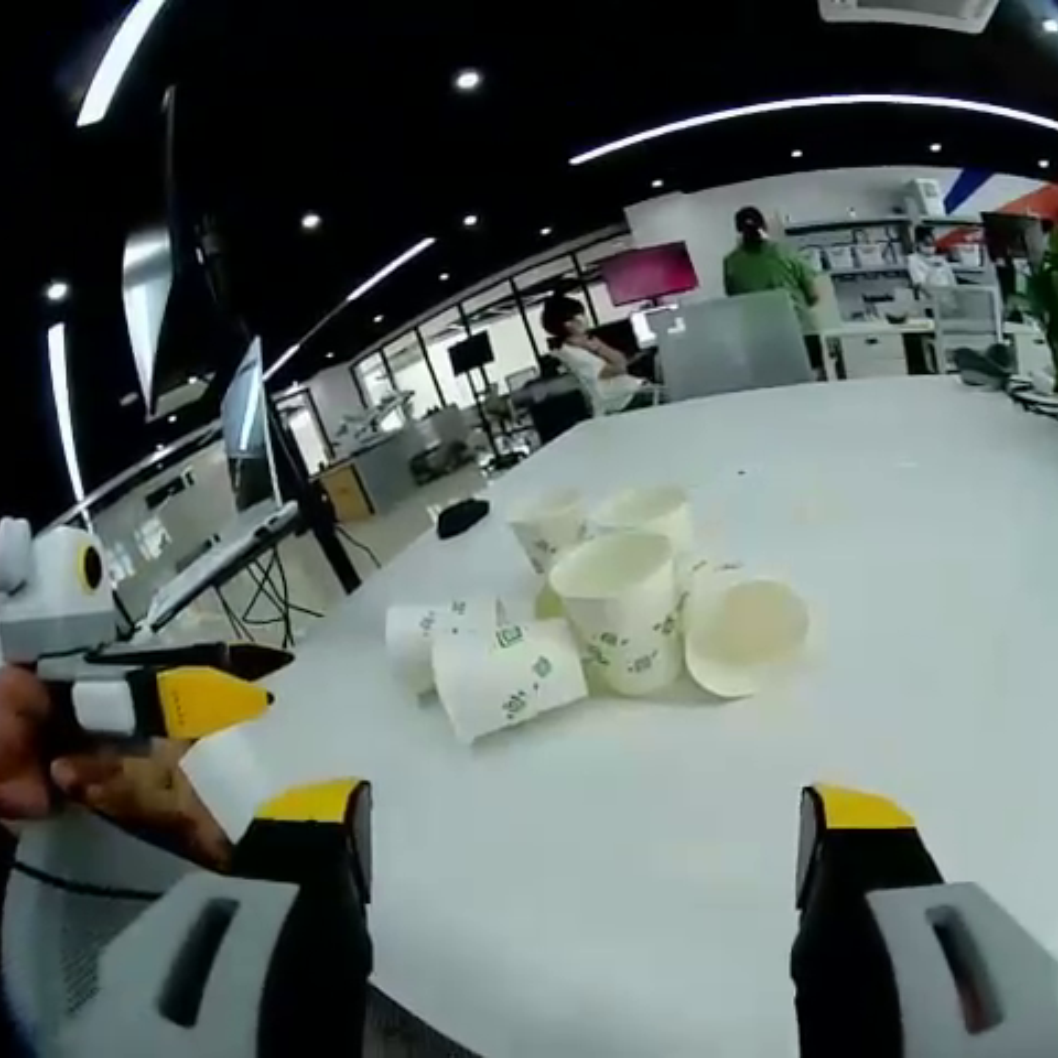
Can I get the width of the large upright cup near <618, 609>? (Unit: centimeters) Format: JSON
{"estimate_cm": 6.5}
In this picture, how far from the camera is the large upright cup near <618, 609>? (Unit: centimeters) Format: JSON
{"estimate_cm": 24.4}
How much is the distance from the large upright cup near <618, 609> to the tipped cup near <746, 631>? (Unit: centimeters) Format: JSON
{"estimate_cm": 7.2}
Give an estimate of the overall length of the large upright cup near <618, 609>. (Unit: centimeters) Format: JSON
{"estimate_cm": 10.7}
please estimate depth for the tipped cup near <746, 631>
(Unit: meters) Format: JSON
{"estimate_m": 0.241}
